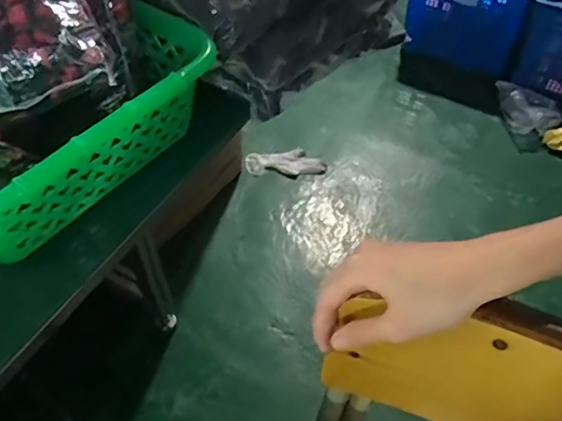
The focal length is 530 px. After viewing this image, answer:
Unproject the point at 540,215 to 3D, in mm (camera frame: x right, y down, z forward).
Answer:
(680, 13, 1399)

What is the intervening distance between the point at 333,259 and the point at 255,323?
0.848 ft

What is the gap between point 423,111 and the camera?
1.624 m

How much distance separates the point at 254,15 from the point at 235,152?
88.9cm

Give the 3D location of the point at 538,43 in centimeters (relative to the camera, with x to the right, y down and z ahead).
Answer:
(77.6, -50.5, 160.8)

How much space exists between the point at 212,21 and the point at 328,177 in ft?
3.284

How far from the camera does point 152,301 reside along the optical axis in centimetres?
111.5

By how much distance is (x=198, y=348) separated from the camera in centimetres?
113.5

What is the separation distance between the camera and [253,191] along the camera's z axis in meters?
1.422

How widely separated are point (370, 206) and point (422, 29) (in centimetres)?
70.2

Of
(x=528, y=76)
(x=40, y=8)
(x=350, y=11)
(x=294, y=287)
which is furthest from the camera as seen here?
(x=528, y=76)

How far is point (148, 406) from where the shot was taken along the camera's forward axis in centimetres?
108.1

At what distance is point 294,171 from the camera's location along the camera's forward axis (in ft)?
4.786

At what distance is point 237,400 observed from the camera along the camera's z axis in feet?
3.506

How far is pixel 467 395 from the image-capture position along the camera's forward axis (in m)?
0.412

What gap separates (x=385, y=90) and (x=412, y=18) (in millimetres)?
269

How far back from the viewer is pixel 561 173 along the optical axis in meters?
1.465

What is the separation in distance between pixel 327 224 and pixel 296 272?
0.158m

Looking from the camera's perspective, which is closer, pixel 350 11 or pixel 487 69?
pixel 350 11

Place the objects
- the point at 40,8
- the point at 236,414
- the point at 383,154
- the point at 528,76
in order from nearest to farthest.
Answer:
the point at 40,8 < the point at 236,414 < the point at 383,154 < the point at 528,76

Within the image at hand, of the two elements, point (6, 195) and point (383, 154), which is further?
point (383, 154)

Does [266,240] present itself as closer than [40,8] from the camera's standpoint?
No

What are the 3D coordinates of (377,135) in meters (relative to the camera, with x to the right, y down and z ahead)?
(0.281, -0.217, 1.546)
